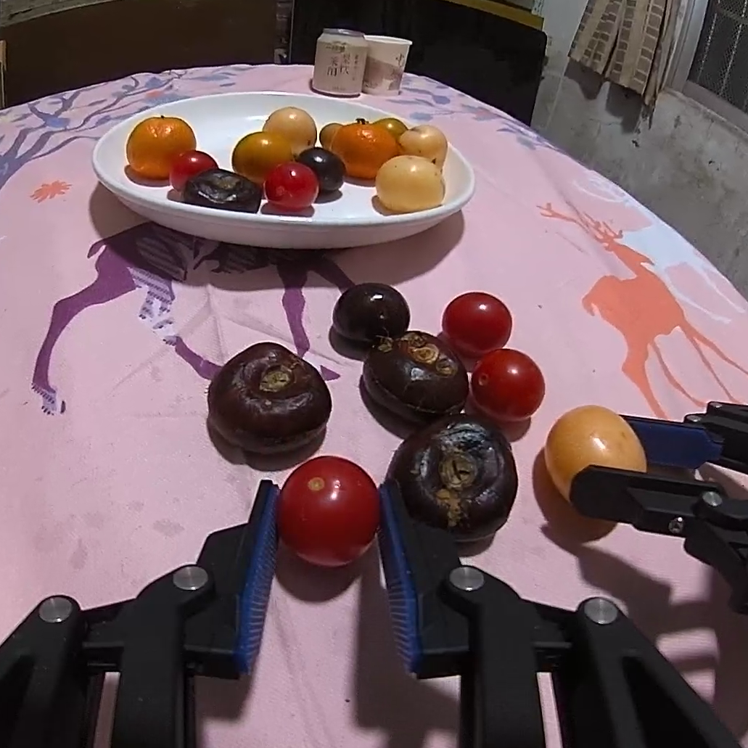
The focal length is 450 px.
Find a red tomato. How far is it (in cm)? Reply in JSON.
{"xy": [329, 521], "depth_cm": 10.6}
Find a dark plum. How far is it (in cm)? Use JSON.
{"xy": [370, 314], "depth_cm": 17.7}
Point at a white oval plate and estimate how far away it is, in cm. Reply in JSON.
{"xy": [434, 216], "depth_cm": 21.2}
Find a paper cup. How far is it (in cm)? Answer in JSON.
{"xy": [387, 64], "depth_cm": 47.7}
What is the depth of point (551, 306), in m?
0.232
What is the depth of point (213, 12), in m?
0.937
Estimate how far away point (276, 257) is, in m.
0.229
